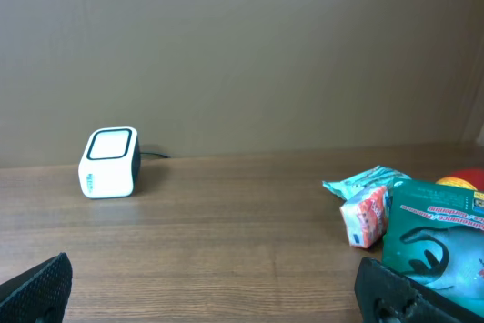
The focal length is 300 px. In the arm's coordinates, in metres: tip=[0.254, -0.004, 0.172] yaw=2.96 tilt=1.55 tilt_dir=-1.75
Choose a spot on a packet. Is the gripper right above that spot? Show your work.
Packet: pixel (446, 237)
Going straight down, the gripper lands: below the picture
Offset right in the picture ≈ 0.236 m
Offset up in the picture ≈ 0.173 m
Picture right, in the arm's axes = (cos(yaw), sin(yaw)) = (cos(2.96), sin(2.96)) = (-0.984, 0.181)
Picture up, in the arm's axes = (-sin(yaw), cos(yaw)) = (-0.181, -0.984)
Move = offset right * picture right + offset up * picture up = 0.236 * (-0.984, 0.181) + 0.173 * (-0.181, -0.984) = (-0.264, -0.128) m
Goal = tip + move = (0.254, -0.004) + (-0.264, -0.128) = (-0.010, -0.132) m
Length of the move = sqrt((-0.264)^2 + (-0.128)^2) = 0.293 m
Lined up (within 0.02 m)? 0.293 >= 0.02, so no
